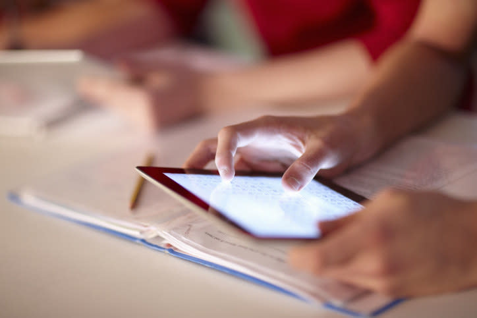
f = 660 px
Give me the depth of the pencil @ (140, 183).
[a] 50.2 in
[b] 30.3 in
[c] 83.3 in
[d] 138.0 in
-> b
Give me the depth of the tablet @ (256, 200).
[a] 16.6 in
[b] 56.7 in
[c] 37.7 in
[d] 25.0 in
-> d
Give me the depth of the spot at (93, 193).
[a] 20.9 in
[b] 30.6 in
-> b
